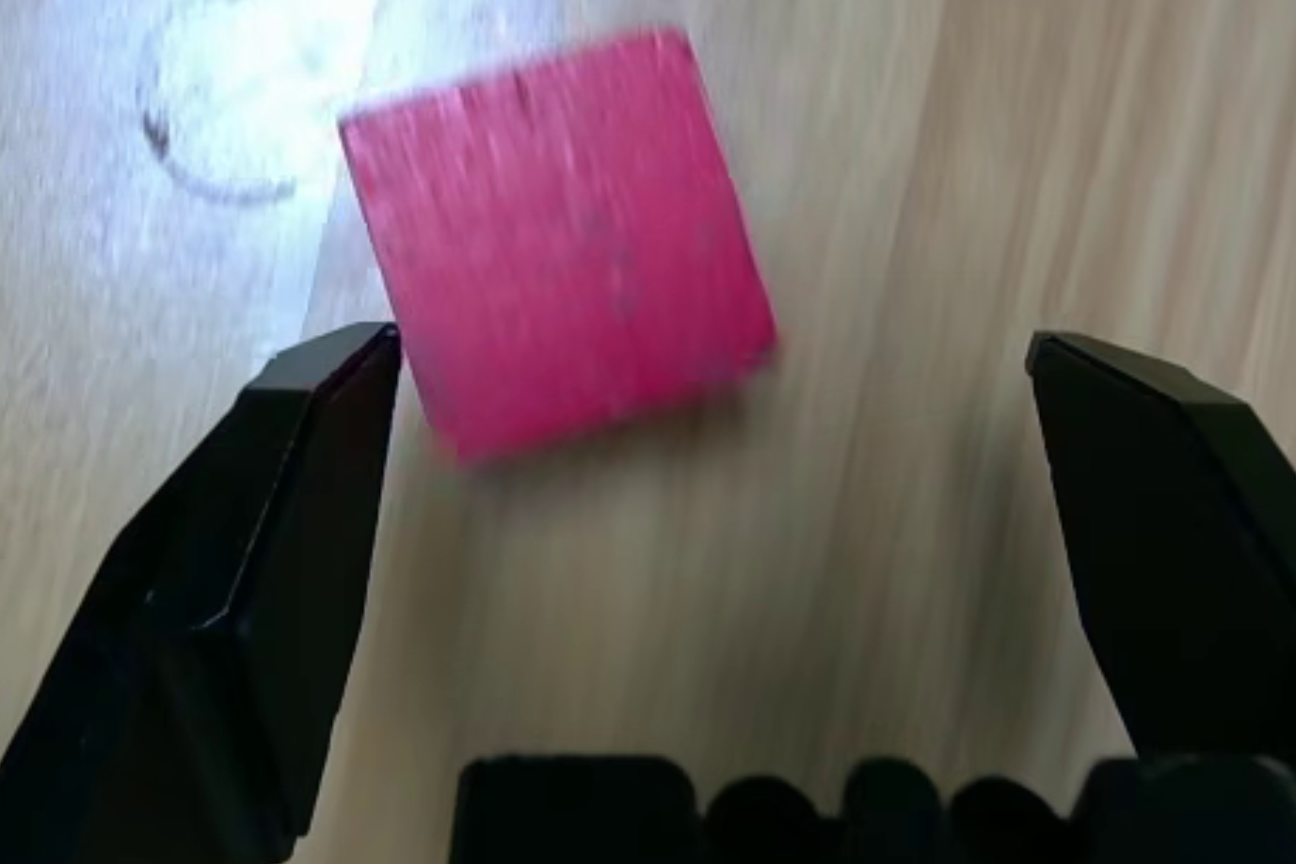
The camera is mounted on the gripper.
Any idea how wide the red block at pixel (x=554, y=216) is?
1.5 inches or so.
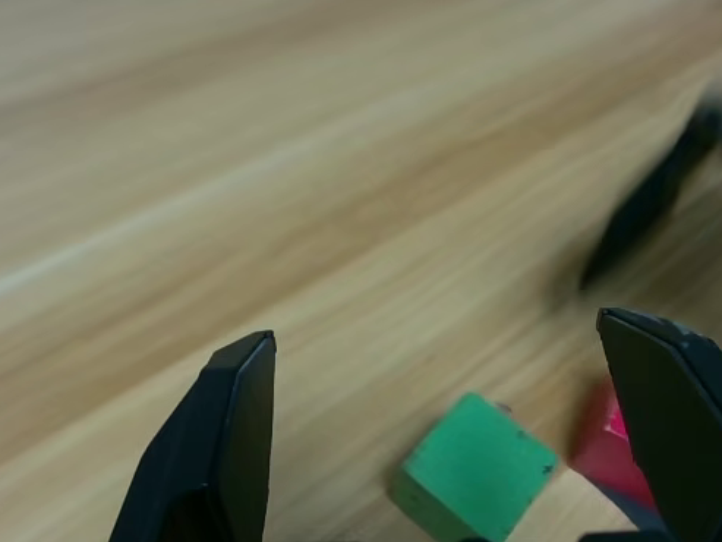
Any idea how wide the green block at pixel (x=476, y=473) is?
1.5 inches or so.
